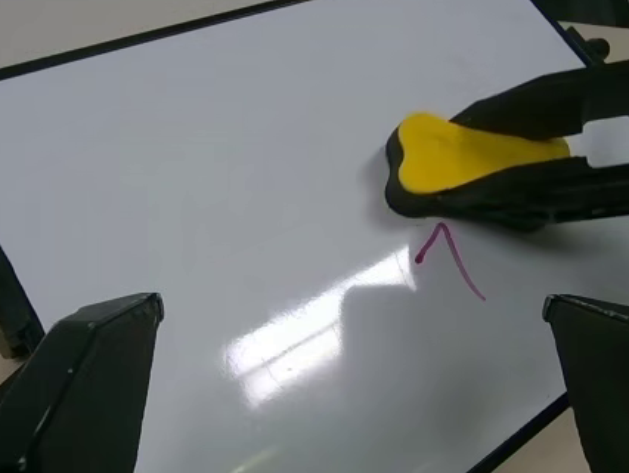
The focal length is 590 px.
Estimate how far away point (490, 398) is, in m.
0.191
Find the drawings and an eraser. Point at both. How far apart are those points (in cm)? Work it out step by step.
Drawings: pixel (454, 250), depth ≈ 21.5 cm
Eraser: pixel (464, 163), depth ≈ 21.1 cm
Difference across the image ≈ 3.2 cm
Depth difference = 21.5 − 21.1 = 0.4 cm
Total distance = √(difference across the image² + depth difference²) = √(3.2² + 0.4²) = 3.2 cm
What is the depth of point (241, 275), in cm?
19.1
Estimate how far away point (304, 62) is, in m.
0.240
